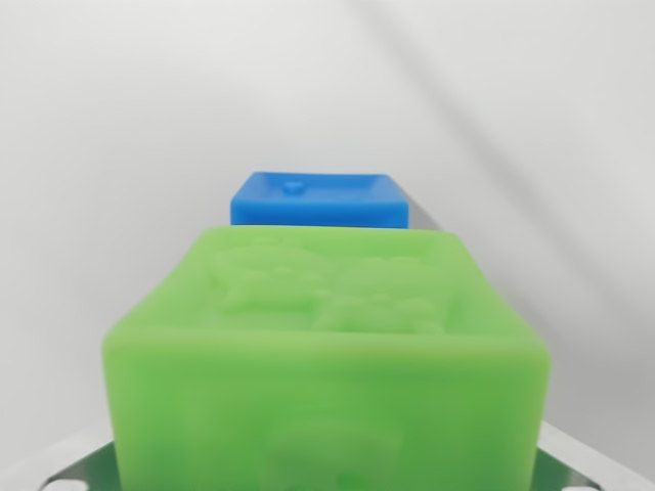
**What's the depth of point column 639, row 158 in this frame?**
Looks like 20.0 centimetres.

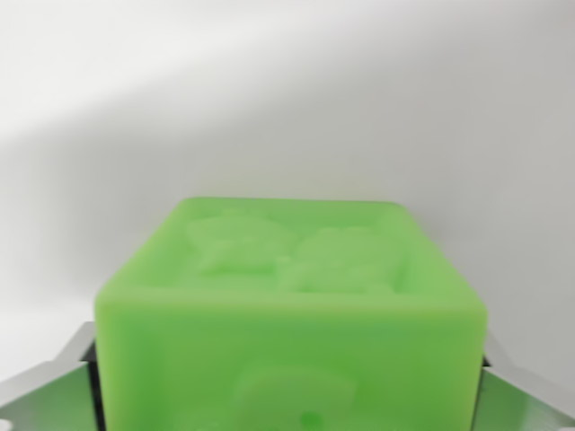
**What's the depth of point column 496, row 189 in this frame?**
Looks like 10.9 centimetres.

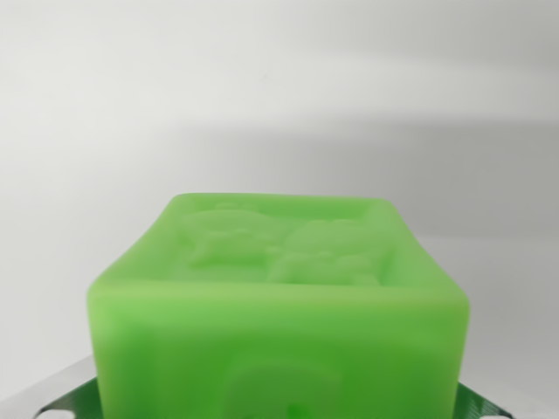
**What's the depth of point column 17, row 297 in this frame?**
Looks like 24.5 centimetres.

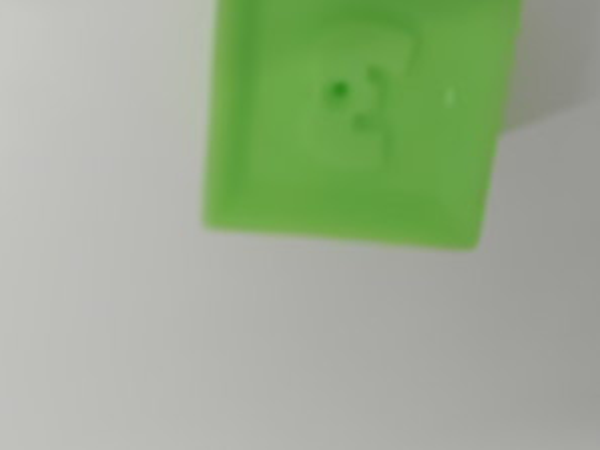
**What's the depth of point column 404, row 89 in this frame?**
Looks like 18.7 centimetres.

